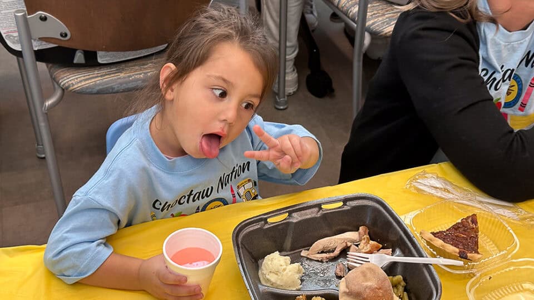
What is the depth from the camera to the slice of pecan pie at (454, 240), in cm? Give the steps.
Opposite edges: (420, 234), (479, 234)
Physical size parallel to the image plane: about 10.4 cm
Apparent size = 479 - 420 = 59 px
Focal length: about 500 px
Depth = focal length * physical size / apparent size = 500 * 10.4 / 59 = 88.1 cm
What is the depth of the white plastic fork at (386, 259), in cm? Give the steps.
Opposite edges: (346, 258), (463, 262)
Physical size parallel to the image plane: about 19.2 cm
Apparent size = sqrt((463 - 346)^2 + (262 - 258)^2) = 117 px
Depth = focal length * physical size / apparent size = 500 * 19.2 / 117 = 82.1 cm
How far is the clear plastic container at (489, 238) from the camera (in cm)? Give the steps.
Opposite edges: (415, 237), (517, 237)
Physical size parallel to the image plane: about 19.0 cm
Apparent size = 517 - 415 = 102 px
Depth = focal length * physical size / apparent size = 500 * 19.0 / 102 = 93.1 cm
